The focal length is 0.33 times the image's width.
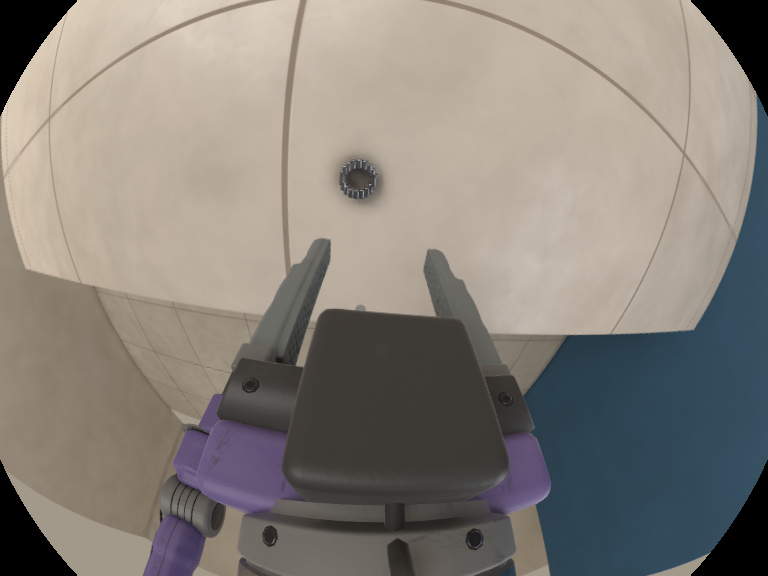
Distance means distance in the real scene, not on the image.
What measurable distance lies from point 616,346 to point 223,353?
2.564 meters

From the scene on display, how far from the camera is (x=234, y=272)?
0.287m

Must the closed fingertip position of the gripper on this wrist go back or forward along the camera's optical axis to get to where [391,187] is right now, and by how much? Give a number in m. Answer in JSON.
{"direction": "forward", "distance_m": 0.071}

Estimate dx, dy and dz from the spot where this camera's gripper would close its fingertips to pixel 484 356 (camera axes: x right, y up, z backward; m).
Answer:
(0.041, -0.047, 0.081)

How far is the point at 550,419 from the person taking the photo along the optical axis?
1.454 metres

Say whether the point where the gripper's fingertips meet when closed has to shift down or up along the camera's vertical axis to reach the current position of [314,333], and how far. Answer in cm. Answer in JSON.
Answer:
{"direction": "down", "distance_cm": 3.1}

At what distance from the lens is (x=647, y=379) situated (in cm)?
73.6

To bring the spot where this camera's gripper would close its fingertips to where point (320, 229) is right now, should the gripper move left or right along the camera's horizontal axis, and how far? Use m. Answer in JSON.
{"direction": "left", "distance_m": 0.064}

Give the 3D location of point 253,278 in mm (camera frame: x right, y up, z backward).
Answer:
(-166, 12, -292)

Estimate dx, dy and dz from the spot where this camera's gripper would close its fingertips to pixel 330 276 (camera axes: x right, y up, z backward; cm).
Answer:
(-5.9, -0.9, -12.6)

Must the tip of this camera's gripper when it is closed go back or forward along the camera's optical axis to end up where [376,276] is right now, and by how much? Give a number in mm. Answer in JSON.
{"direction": "forward", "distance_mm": 127}

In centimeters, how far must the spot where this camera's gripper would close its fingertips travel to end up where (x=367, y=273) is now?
12.6

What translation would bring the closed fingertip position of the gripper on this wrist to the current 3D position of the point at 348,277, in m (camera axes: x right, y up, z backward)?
(-0.038, -0.010, -0.127)

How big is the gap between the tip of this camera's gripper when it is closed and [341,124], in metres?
0.141

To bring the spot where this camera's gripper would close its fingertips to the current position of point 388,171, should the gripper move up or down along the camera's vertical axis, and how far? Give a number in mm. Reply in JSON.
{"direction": "up", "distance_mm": 91}

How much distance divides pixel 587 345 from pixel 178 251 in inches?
76.68

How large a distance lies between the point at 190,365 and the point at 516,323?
7.629ft

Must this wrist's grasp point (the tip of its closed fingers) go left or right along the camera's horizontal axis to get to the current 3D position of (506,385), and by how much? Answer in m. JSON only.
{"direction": "right", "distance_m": 0.039}

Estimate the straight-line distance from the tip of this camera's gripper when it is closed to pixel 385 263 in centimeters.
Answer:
11.8

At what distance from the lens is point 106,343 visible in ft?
4.346
